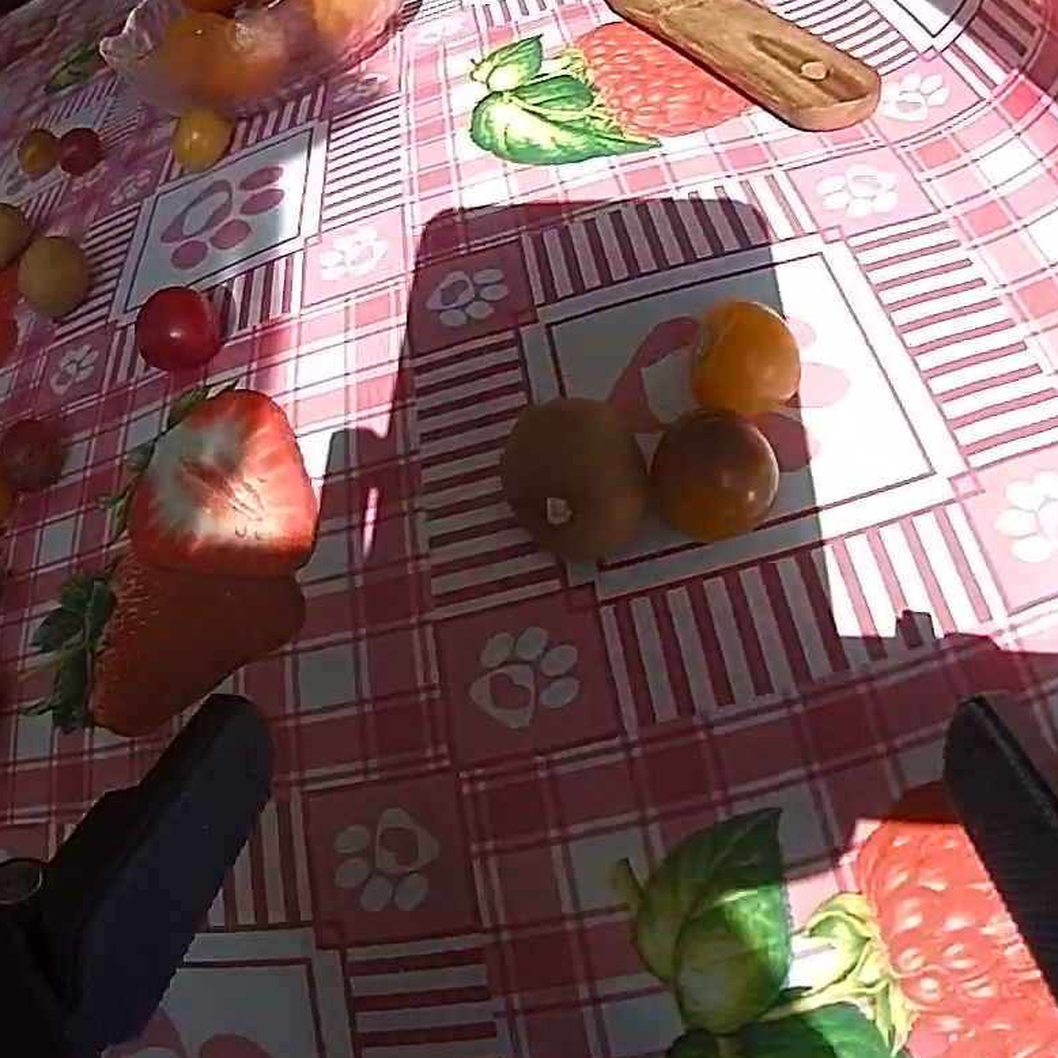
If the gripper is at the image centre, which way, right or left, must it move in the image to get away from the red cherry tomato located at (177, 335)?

right

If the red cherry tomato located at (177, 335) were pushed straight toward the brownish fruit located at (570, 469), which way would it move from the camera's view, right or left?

right

